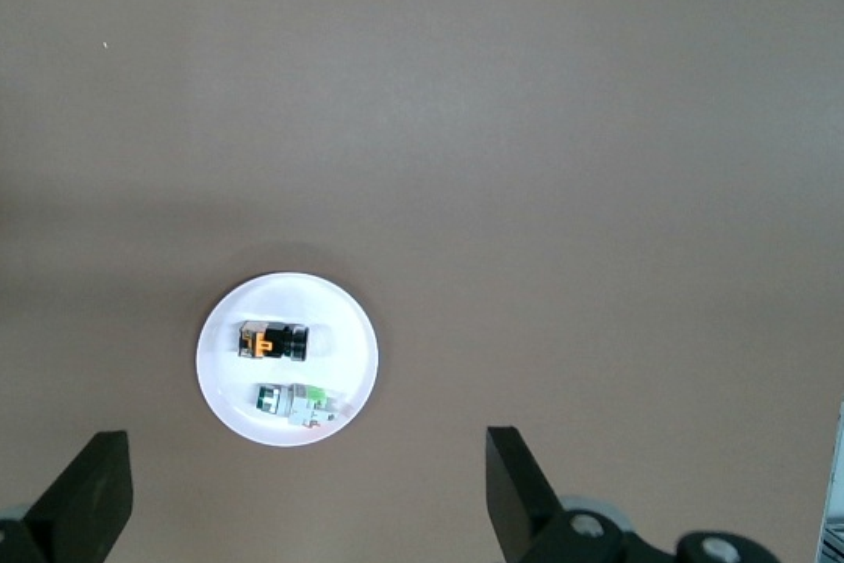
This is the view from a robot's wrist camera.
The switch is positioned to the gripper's left.
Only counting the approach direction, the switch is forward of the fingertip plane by 41.7 cm.
